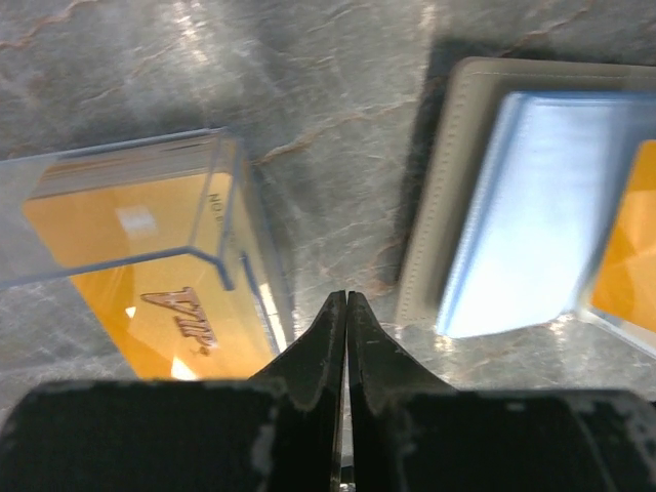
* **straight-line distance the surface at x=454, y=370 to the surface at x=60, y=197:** 18.6 centimetres
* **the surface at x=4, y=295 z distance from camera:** 17.2 centimetres
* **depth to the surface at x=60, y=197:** 12.3 centimetres
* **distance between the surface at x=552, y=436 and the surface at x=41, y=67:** 14.6 centimetres
